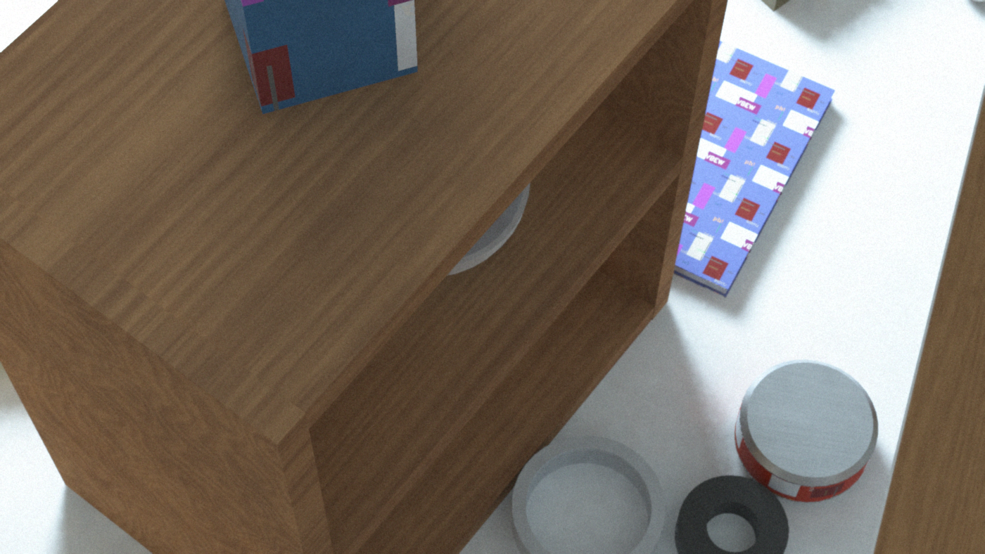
Q1. Where along the depth axis is the can located at (805, 430), counting from the camera, in cm? Tell me briefly.
A1. From the viewpoint of this photo, the can located at (805, 430) is 111.0 centimeters away.

Q2. Where along the depth axis is point (487, 205), counting from the camera, in cm? Tell me briefly.
A2. From the viewpoint of this photo, point (487, 205) is 78.6 centimeters away.

Q3. Where along the depth axis is point (977, 157), counting from the camera, in cm? Tell me briefly.
A3. From the viewpoint of this photo, point (977, 157) is 214.4 centimeters away.

Q4. Where along the depth axis is point (940, 15), counting from the camera, in cm? Tell me briefly.
A4. From the viewpoint of this photo, point (940, 15) is 130.4 centimeters away.

